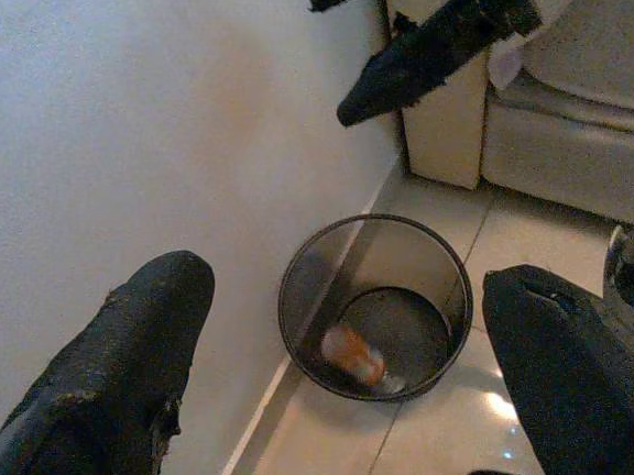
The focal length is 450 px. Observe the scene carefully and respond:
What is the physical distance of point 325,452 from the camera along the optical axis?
2.416 feet

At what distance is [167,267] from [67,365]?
0.029 meters

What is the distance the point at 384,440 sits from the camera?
0.725 metres

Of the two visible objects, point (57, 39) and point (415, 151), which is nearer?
point (57, 39)

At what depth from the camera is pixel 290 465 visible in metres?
0.740

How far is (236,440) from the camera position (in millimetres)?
659

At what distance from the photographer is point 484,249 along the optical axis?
0.814 metres

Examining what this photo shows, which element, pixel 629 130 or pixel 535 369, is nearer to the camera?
pixel 535 369

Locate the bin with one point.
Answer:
(315,275)

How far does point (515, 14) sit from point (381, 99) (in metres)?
0.059

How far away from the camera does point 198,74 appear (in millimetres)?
369

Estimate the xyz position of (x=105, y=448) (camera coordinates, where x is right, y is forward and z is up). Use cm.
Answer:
(-2.9, 6.0, -2.9)

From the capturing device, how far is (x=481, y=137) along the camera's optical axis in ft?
2.538

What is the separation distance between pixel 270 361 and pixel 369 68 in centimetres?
54.8

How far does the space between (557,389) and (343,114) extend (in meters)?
0.165

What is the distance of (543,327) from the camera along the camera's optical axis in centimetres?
8.0

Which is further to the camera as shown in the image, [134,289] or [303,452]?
[303,452]

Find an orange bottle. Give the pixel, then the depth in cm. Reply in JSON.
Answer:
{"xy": [353, 355], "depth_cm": 75.4}

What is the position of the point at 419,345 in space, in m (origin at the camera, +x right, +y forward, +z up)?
(0.178, 0.777, -0.188)
